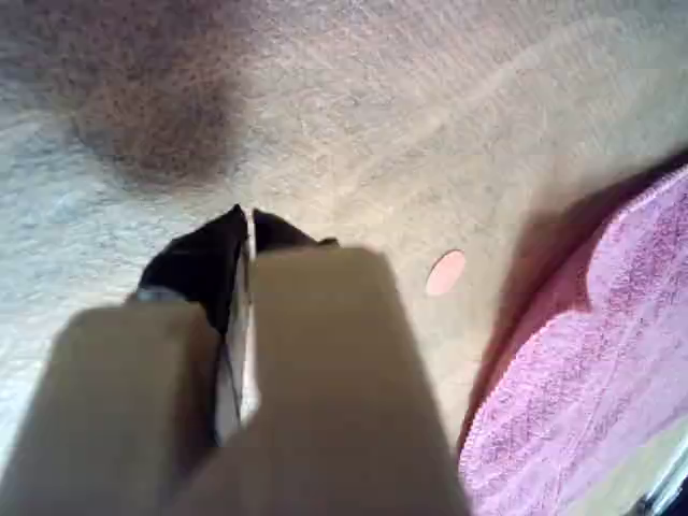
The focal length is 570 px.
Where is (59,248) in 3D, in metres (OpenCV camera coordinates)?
(-0.031, -0.002, 0.067)

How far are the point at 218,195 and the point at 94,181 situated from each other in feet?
0.05

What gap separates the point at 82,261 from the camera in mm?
70

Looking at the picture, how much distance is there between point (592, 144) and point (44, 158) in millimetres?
114

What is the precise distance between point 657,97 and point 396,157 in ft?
0.27

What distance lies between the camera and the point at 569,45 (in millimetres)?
100

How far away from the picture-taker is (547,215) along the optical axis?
0.441ft

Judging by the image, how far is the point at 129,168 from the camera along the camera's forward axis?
0.07m

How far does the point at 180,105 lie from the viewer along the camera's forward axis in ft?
0.21

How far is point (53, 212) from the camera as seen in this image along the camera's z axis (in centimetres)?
6.4

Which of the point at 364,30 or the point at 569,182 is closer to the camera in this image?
the point at 364,30

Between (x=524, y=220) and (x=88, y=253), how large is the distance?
0.10 meters

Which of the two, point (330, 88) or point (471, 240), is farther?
point (471, 240)

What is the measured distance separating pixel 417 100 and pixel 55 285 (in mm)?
57

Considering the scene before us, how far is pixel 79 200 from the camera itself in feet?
0.21

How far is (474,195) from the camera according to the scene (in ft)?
0.36

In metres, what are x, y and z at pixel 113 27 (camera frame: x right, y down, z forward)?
(-0.021, -0.024, 0.057)

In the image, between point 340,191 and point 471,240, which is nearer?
point 340,191

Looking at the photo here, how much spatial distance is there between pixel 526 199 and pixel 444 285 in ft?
0.09

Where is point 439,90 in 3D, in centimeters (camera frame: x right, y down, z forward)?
(1.8, -2.7, 8.7)

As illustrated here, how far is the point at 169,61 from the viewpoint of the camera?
6.2cm
